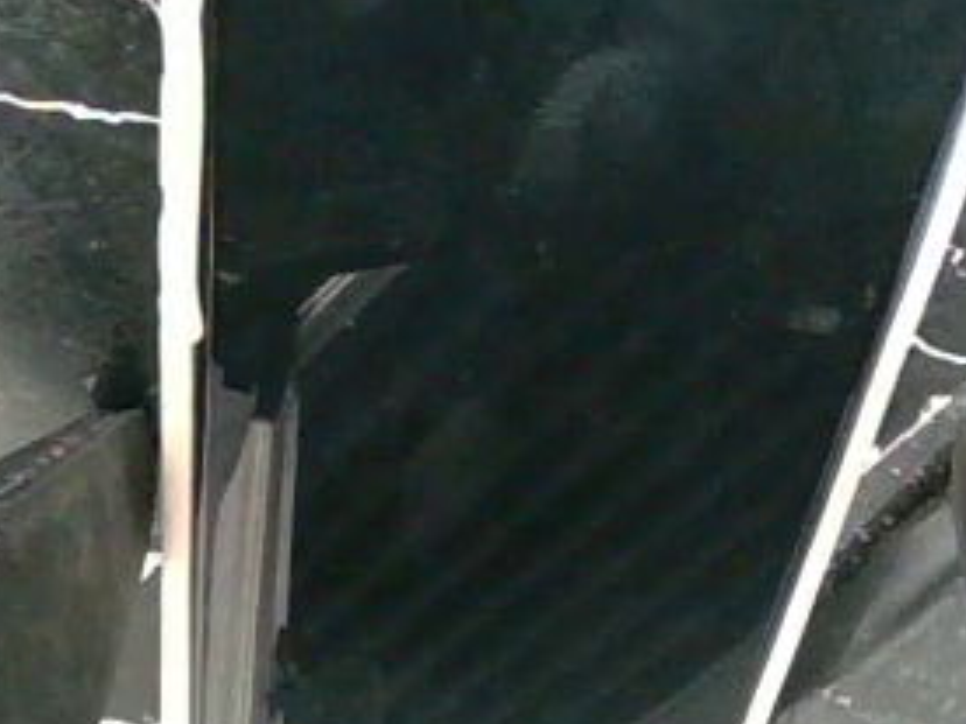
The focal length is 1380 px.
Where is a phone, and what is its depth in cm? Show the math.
Location: (610, 183)
Edge pixels: (161, 159), (936, 278)
Apparent size = √((936 - 161)² + (278 - 159)²) = 784 px
Physical size ≈ 7.7 cm
Depth = focal length × physical size / apparent size = 1380 × 7.7 / 784 = 13.6 cm
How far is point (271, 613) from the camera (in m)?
0.153
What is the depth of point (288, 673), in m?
0.160
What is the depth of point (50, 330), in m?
0.140
